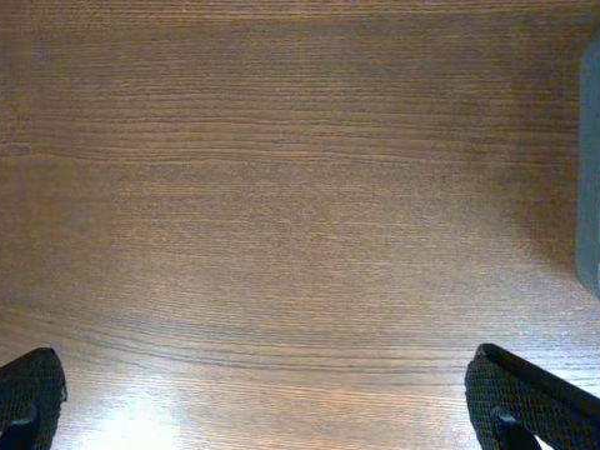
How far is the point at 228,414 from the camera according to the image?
329 mm

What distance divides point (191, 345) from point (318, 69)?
0.776 ft

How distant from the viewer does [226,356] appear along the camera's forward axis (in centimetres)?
32.4

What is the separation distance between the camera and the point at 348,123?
30.0 centimetres

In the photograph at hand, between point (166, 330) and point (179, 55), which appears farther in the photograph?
point (166, 330)

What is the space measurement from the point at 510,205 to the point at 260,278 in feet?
0.624

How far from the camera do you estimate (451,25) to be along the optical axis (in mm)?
290

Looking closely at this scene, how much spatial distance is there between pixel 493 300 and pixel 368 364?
104 mm

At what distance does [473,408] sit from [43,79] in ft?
1.191

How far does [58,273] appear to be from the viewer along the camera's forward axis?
1.069 feet

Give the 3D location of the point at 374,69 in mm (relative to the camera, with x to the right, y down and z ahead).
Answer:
(53, -112, 295)

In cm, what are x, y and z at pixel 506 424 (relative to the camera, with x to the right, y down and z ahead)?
(4.3, 4.1, 8.6)

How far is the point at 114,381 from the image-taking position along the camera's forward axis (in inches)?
13.10

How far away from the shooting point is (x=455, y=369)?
314mm

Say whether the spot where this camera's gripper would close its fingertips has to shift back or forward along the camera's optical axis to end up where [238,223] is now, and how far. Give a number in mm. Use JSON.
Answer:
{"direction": "forward", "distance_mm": 218}

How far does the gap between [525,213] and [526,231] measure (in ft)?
0.045

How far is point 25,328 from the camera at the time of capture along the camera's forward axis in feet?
1.092

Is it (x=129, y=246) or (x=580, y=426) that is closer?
(x=580, y=426)

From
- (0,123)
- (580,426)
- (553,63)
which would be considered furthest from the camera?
(0,123)

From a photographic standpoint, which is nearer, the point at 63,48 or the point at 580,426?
the point at 580,426

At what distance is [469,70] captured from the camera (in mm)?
292

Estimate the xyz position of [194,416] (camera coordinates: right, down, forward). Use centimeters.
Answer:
(-8.8, 16.0, 33.2)

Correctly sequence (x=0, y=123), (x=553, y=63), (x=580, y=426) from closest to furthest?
(x=580, y=426)
(x=553, y=63)
(x=0, y=123)

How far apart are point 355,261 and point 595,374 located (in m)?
0.192

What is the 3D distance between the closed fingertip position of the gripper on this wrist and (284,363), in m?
0.239

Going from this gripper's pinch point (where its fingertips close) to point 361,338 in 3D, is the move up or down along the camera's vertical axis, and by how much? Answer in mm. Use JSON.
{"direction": "down", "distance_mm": 53}

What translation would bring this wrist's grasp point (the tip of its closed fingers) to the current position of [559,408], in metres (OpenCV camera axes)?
(0.051, -0.003, -0.024)
